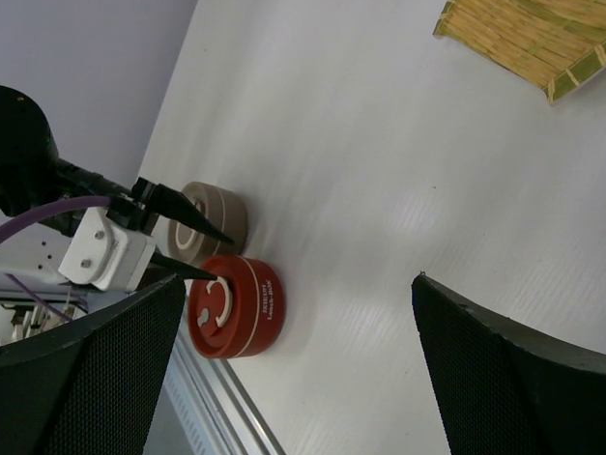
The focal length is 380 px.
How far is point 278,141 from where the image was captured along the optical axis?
0.489 metres

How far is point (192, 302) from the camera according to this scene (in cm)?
45.9

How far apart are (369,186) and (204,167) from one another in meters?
0.354

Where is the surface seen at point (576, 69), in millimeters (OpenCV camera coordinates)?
(166, -96, 228)

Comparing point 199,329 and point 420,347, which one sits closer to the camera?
point 420,347

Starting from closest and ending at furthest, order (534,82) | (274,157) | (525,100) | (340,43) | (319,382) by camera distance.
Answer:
(534,82) → (525,100) → (319,382) → (340,43) → (274,157)

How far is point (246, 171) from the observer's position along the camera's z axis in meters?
0.533

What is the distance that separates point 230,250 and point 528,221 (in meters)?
0.344

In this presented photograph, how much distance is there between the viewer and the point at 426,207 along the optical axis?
0.319 m

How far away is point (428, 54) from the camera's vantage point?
344 mm

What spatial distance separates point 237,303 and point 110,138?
666 millimetres

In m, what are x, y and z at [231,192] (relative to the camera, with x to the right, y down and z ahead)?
(-0.098, -0.047, 0.519)

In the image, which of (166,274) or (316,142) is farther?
(316,142)

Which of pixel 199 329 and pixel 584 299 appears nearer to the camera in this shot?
pixel 584 299

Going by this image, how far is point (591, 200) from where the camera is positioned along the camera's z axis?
23.5 cm

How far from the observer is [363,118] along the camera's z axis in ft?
1.275

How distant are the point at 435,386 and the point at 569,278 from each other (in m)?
0.168

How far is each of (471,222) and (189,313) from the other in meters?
0.331

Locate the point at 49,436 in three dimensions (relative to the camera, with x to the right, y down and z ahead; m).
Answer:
(-0.049, 0.041, 0.072)

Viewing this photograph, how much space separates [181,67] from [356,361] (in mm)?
706

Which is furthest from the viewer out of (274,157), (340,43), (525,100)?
(274,157)

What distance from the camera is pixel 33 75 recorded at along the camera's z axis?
74.1 centimetres

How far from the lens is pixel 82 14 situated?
74.3 cm
